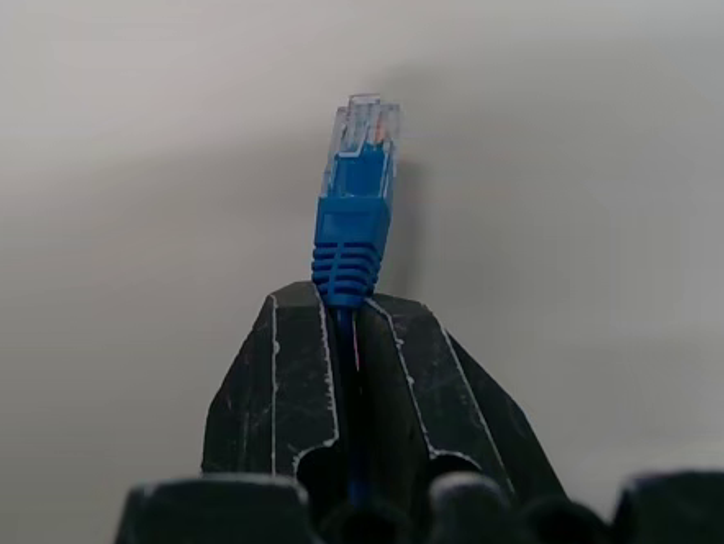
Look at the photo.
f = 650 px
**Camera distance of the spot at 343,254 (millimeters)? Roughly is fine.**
108 mm

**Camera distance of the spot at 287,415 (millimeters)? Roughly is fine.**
64 mm

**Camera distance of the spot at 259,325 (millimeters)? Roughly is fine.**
83 mm

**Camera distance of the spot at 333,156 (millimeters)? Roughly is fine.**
121 mm

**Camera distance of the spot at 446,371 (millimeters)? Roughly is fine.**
73 mm

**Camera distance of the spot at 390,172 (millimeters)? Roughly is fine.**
120 mm

